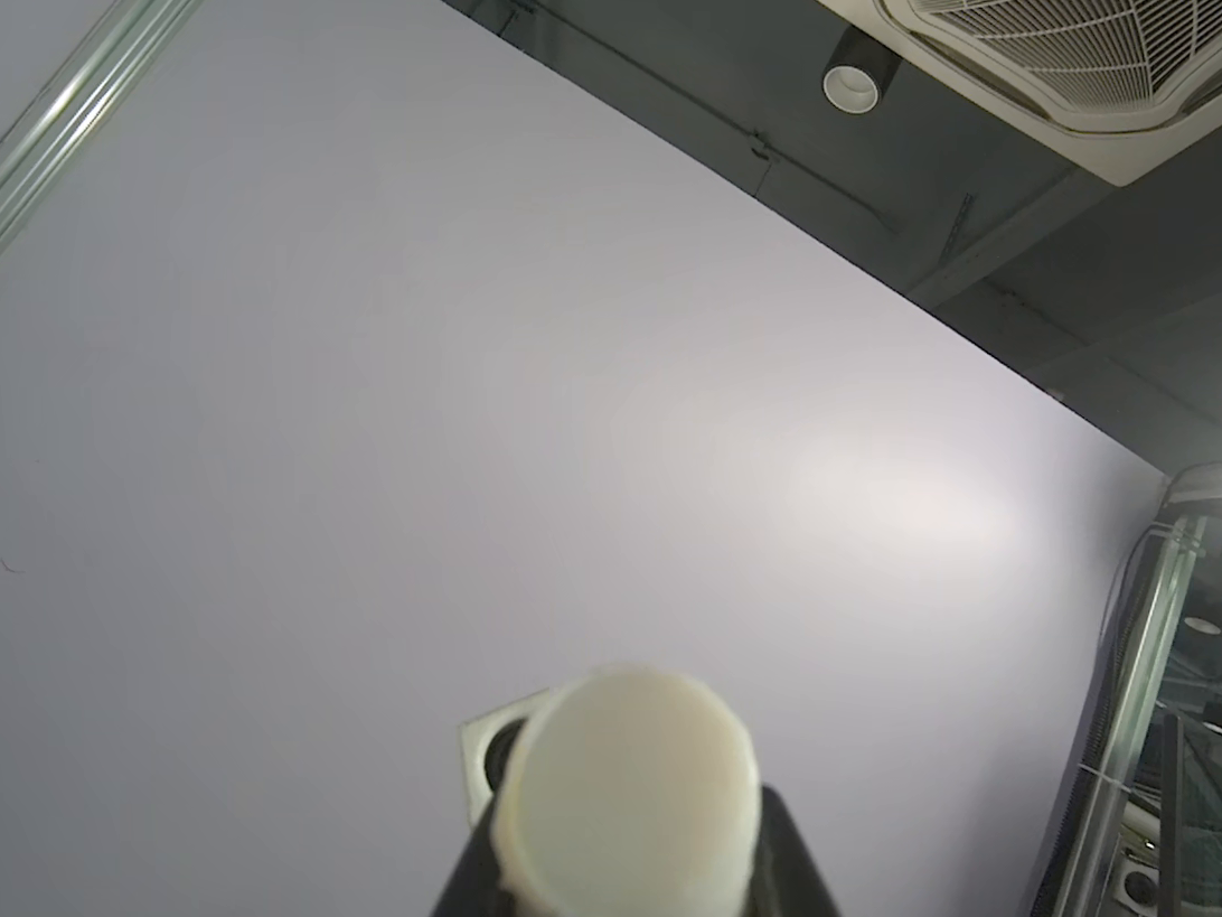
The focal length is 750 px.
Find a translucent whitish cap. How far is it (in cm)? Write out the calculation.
Pixel: (630, 789)
Edge pixels: (494, 833), (751, 868)
Apparent size = √((751 - 494)² + (868 - 833)²) = 259 px
Physical size ≈ 2.4 cm
Distance from the camera = focal length · physical size / apparent size = 750 · 2.4 / 259 = 6.9 cm
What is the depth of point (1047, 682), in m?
0.69
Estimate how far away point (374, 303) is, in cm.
64.2
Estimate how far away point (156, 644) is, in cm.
56.2
